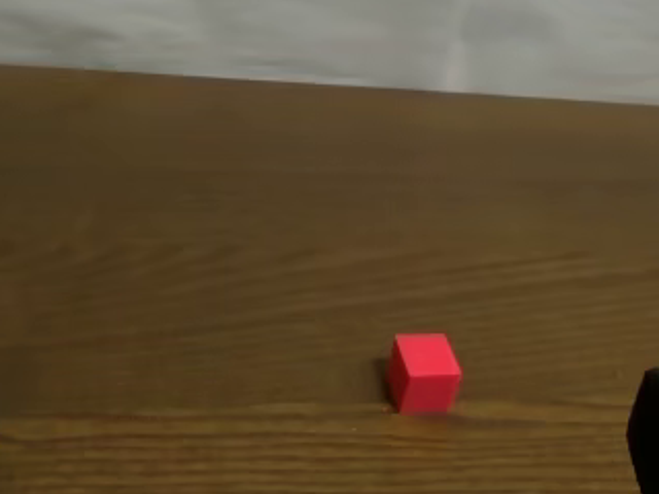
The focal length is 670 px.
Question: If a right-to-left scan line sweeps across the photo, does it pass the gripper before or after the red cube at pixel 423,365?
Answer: After.

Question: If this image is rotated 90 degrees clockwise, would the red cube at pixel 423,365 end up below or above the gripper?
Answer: Below.

